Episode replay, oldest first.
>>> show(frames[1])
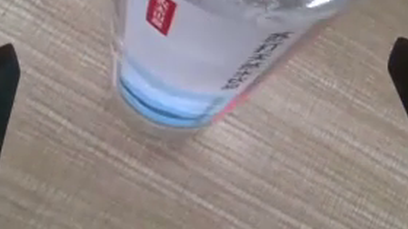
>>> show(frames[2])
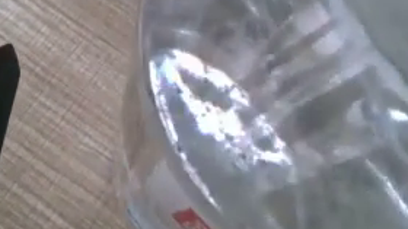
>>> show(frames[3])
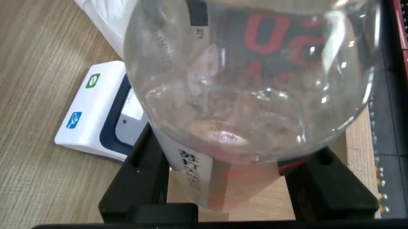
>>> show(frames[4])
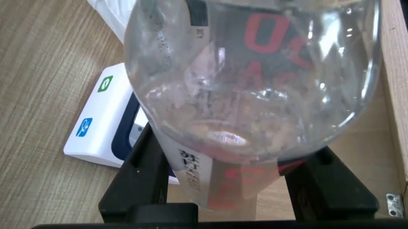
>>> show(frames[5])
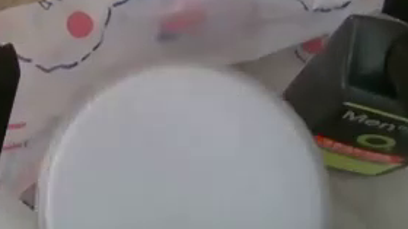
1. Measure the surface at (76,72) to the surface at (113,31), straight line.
roughly 1.0 in
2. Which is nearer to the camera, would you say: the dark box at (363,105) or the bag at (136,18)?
The dark box sits closer.
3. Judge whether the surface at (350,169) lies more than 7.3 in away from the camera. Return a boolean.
true
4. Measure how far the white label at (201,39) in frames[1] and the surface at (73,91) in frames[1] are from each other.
The distance is about 5.1 in.
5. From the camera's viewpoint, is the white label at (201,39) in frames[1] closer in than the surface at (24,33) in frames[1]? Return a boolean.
true
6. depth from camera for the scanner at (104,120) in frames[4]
It's 6.7 in away.
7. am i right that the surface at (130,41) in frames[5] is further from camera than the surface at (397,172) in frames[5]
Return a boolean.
false
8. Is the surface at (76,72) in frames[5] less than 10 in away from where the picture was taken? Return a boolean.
true
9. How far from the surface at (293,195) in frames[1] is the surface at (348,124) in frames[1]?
I get 1.9 in.
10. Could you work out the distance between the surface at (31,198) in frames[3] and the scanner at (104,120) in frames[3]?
The distance is about 4.0 in.
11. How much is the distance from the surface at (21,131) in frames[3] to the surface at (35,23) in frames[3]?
4.3 in
